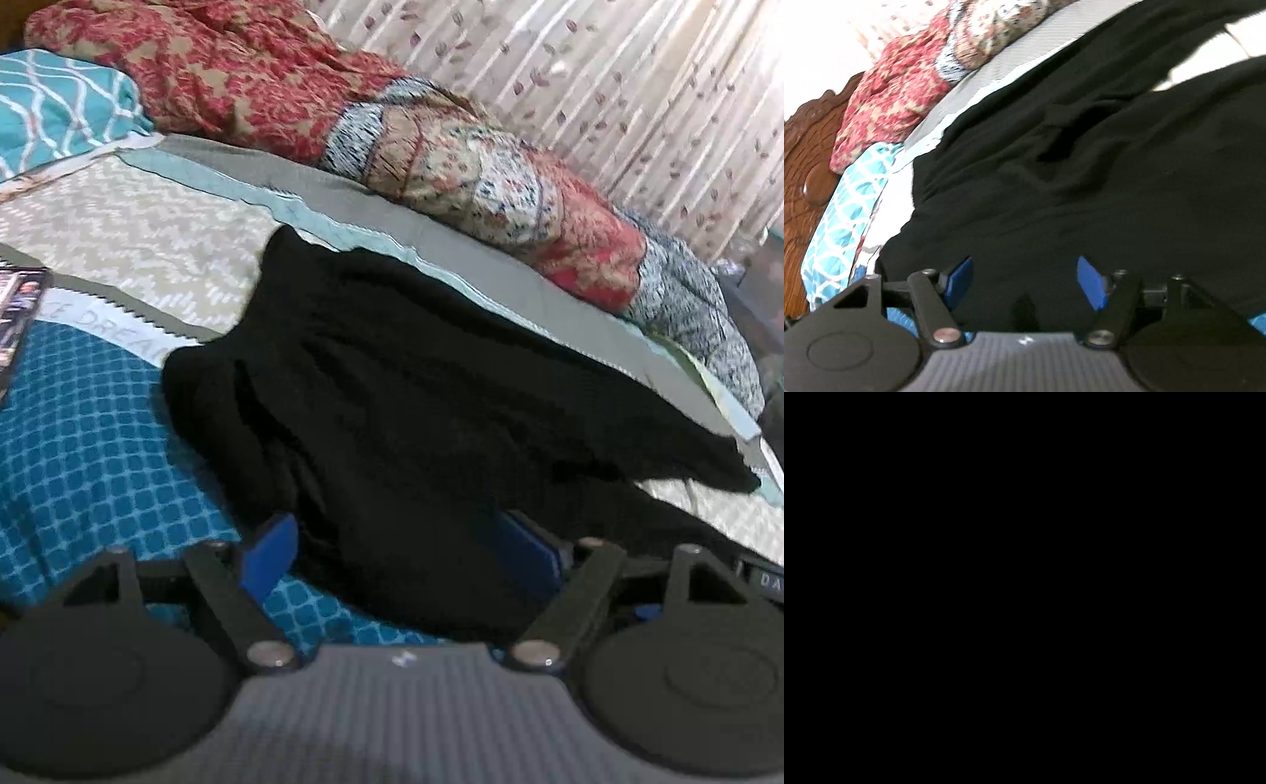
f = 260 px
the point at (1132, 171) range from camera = 0.18 m.
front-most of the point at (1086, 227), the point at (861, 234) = The point at (1086, 227).
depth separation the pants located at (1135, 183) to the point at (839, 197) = 0.59 m.
